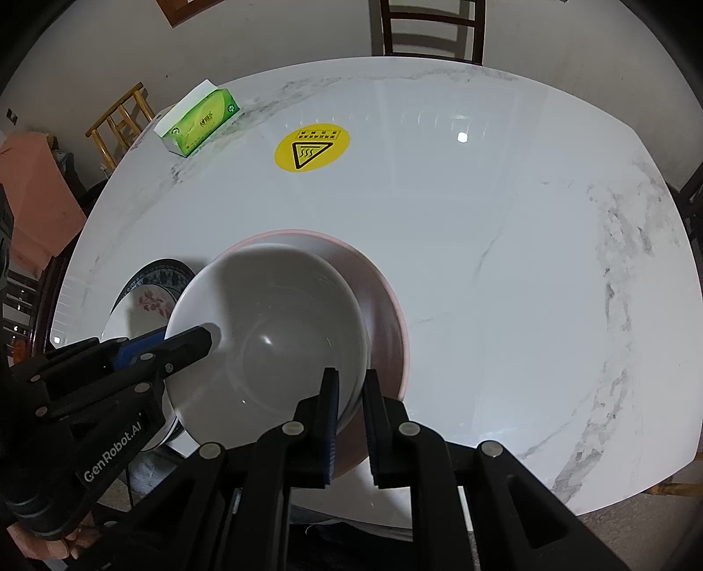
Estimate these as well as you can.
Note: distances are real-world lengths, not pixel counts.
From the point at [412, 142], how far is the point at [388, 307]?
24.2 centimetres.

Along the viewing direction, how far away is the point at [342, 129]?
29.9 centimetres.

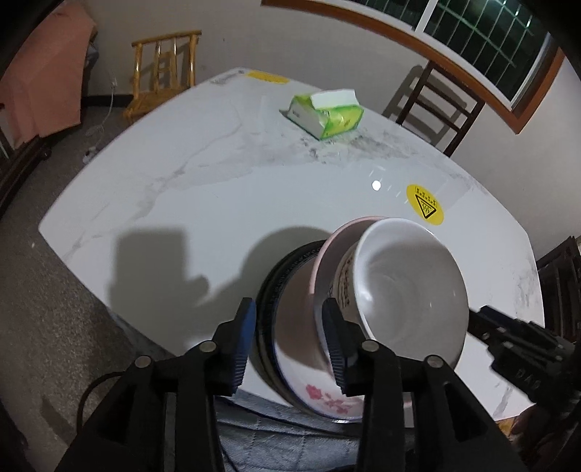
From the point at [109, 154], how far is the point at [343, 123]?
44.6 centimetres.

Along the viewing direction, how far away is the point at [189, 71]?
83.6 centimetres.

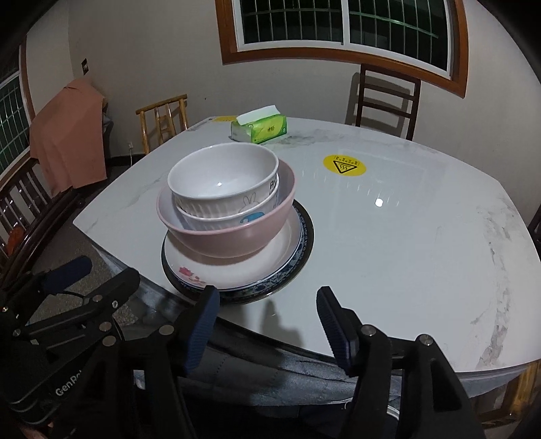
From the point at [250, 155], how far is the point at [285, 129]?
38.8 centimetres.

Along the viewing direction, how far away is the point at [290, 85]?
101.9 centimetres.

